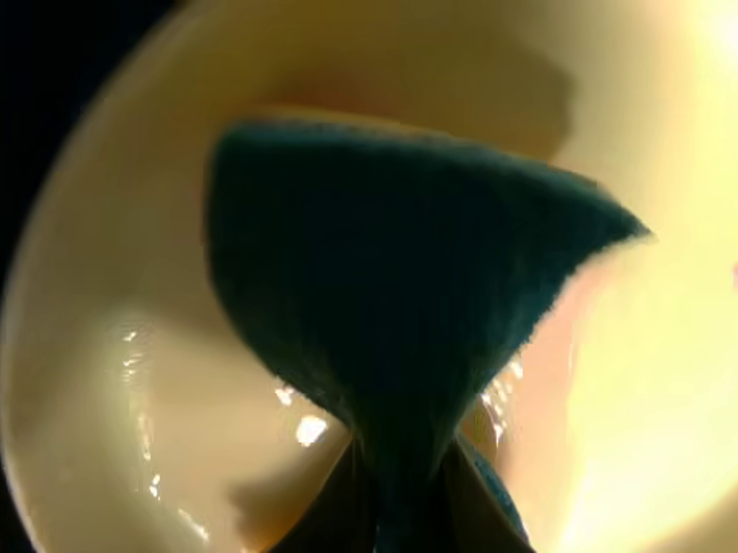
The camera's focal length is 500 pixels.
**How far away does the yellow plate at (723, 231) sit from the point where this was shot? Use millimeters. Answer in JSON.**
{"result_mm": 108}

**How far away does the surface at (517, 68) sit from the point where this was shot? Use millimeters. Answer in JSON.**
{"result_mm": 89}

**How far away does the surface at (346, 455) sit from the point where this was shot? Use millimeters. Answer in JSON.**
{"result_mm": 80}

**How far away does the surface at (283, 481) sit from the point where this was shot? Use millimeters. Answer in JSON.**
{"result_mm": 110}

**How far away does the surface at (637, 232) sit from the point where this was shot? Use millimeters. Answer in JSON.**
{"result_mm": 105}

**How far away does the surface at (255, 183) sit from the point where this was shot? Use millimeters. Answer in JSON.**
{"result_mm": 89}

